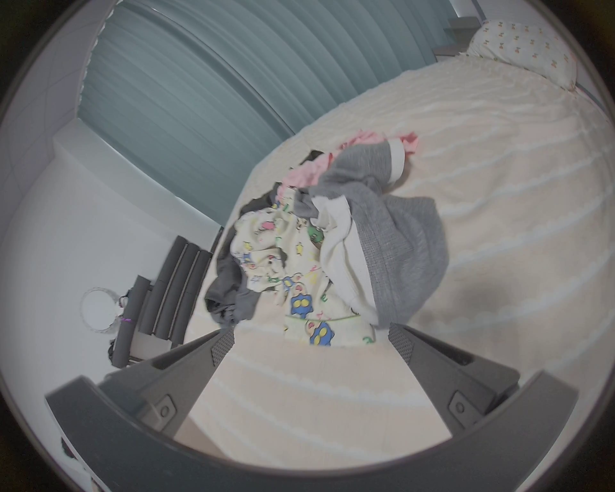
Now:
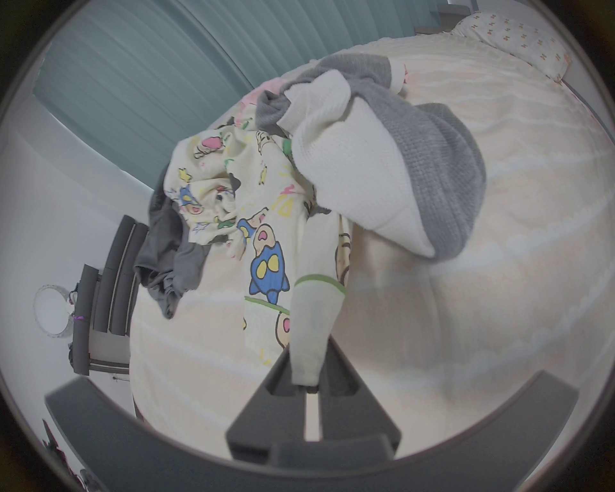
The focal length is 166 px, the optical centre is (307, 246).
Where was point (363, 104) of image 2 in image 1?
[355, 228]
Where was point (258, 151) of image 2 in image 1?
[294, 237]
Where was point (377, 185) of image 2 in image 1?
[350, 287]
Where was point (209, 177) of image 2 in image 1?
[264, 248]
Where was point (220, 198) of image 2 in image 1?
[270, 263]
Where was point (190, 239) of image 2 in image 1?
[248, 286]
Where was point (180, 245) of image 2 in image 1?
[239, 287]
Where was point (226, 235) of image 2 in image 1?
[273, 287]
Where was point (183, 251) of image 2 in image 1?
[242, 293]
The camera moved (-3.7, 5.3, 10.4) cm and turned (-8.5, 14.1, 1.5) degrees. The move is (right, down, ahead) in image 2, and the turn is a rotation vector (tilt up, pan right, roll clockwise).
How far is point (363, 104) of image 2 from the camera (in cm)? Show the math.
Match in image 1: (355, 228)
Lens distortion: too large to triangulate
Depth ≈ 9.9 cm
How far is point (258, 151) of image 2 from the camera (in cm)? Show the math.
Match in image 1: (294, 237)
Lens distortion: too large to triangulate
Depth ≈ 17.2 cm
